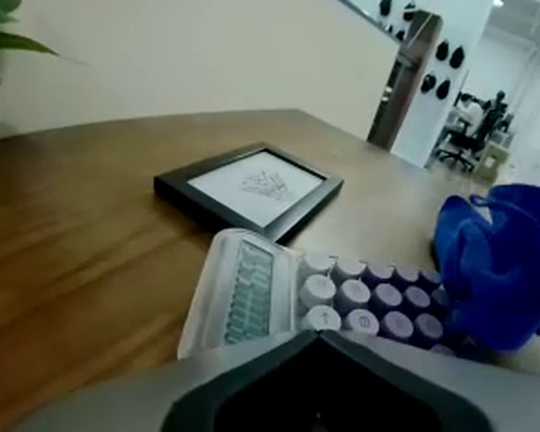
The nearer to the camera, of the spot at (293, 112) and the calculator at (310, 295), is the calculator at (310, 295).
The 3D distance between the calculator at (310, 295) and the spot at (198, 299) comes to 5.6 cm.
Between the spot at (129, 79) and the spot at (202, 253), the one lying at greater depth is the spot at (129, 79).
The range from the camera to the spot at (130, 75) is 30.6 cm.
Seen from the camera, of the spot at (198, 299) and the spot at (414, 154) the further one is the spot at (414, 154).
